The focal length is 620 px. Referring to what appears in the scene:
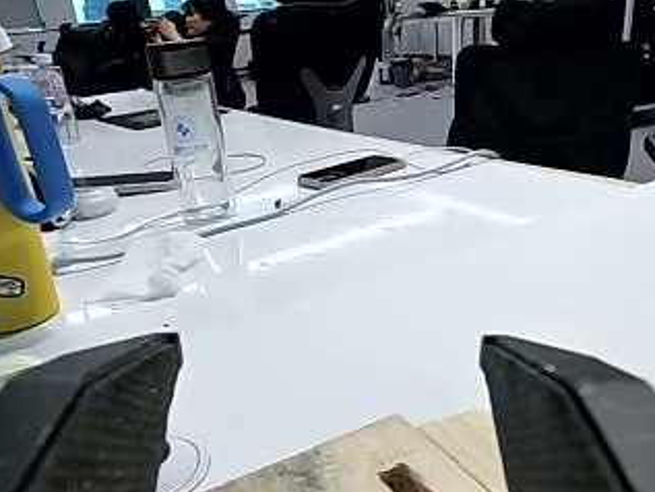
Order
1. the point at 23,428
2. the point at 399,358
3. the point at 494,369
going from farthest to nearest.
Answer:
the point at 399,358
the point at 494,369
the point at 23,428

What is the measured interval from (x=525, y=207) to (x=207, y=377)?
391mm

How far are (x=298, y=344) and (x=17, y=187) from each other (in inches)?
8.98

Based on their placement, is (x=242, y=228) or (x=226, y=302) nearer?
(x=226, y=302)

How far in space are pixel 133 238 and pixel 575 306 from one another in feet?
1.48

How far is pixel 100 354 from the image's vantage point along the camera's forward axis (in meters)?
0.08

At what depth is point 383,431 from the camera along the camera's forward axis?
10.93 inches

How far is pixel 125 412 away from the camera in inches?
3.06

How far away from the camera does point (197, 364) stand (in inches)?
15.80

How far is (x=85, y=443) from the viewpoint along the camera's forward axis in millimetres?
67

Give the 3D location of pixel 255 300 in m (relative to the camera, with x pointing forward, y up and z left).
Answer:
(0.491, -0.044, 0.057)

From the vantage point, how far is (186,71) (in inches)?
26.08

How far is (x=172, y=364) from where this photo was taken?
0.311 feet

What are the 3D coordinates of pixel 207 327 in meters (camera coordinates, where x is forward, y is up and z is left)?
(0.451, -0.060, 0.088)

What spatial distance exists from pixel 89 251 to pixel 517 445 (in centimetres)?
61.9

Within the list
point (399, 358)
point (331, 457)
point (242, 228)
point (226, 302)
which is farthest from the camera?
point (242, 228)

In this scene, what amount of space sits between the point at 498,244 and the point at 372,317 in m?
0.17

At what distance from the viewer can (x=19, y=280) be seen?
0.47 m

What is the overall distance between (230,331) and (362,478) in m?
0.21

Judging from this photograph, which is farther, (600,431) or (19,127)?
(19,127)

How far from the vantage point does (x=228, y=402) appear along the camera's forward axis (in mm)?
357

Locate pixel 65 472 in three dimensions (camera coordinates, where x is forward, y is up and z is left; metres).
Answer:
(0.063, -0.023, 0.027)

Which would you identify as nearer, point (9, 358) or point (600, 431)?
point (600, 431)
